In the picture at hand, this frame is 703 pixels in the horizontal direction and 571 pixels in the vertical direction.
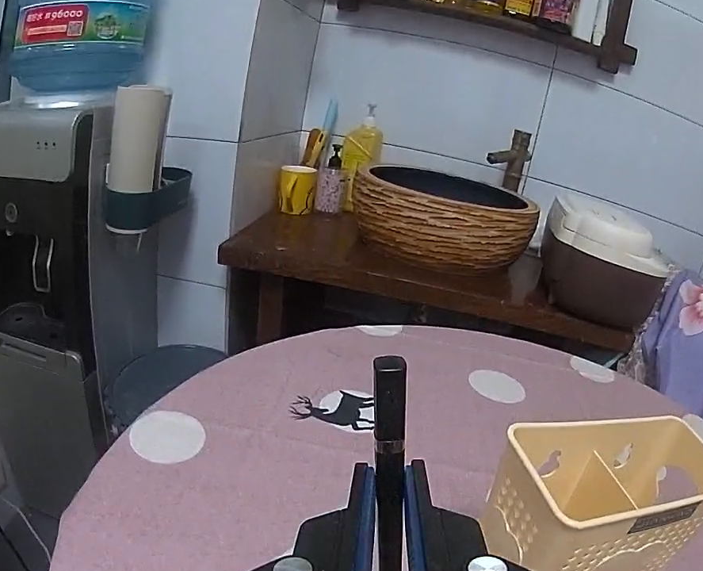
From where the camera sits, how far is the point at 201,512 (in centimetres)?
32.8

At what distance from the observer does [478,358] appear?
61.0 centimetres

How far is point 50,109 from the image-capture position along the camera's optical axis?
0.636 metres

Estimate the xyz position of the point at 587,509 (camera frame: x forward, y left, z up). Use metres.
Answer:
(0.241, -0.140, -0.130)

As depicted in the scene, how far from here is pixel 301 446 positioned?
0.416 m

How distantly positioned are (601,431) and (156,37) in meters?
0.969

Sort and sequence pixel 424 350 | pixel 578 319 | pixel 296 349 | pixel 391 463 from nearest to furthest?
pixel 391 463, pixel 296 349, pixel 424 350, pixel 578 319

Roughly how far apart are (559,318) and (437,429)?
0.449 meters

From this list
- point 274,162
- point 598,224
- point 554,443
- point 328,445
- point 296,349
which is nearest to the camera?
point 554,443

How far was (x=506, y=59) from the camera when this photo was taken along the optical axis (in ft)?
3.549

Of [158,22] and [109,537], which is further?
[158,22]

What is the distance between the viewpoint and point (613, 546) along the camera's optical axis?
0.188 meters

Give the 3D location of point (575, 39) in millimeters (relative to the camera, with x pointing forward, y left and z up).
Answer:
(953, -502, 599)

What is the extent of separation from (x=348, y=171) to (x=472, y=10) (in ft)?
1.602

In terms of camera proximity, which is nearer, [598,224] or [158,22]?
[598,224]

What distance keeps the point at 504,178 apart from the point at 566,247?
1.253ft

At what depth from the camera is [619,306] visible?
0.764 meters

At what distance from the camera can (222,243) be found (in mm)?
888

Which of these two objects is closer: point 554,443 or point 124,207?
point 554,443

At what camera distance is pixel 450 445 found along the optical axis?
17.49 inches

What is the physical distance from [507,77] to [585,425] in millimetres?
1077

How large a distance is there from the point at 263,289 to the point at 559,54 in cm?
91.3

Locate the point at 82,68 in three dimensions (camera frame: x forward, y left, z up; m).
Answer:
(0.664, 0.449, 0.374)
